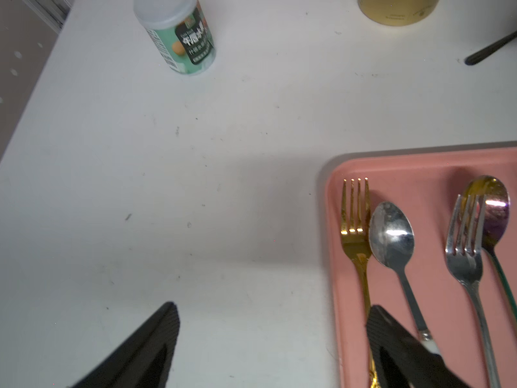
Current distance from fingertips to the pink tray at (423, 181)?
Around 7.4 inches to the pink tray at (423, 181).

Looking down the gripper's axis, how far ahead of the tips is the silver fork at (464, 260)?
Roughly 2.9 inches ahead of the tips.

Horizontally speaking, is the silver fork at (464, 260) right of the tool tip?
Yep.

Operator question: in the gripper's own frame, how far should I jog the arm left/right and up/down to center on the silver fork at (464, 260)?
You'd move 6.2 inches to the right and 1.7 inches down.

